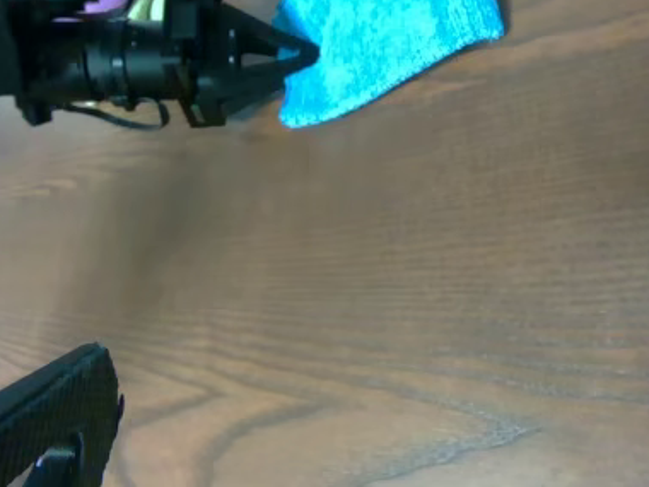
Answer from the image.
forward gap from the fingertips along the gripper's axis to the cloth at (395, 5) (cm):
29.5
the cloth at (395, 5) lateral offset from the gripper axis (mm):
right 13
